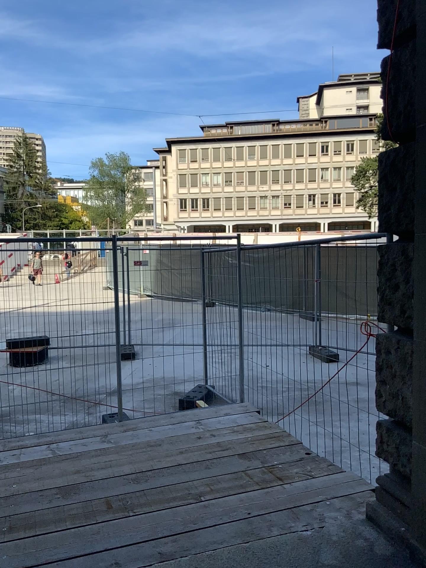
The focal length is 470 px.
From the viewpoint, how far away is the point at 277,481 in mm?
3264

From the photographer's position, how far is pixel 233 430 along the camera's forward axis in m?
4.16

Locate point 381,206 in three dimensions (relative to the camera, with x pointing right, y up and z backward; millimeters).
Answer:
(947, 399, -2635)

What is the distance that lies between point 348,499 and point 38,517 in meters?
1.93

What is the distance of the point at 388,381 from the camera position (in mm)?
2609

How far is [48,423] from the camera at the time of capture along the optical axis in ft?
14.1

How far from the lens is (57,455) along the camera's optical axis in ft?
12.2

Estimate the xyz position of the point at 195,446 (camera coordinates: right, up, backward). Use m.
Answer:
(-0.14, -1.37, -3.84)

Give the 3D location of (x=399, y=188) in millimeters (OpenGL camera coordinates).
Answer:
(995, 474, -2506)

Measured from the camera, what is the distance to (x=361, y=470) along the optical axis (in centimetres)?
423

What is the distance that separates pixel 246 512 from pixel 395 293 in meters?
1.59

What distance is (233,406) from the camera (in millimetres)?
4973

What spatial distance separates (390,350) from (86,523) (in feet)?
6.63

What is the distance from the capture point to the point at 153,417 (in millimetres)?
4641

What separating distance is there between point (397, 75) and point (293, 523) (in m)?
2.58

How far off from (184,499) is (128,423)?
4.89 feet

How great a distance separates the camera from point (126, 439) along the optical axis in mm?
4004
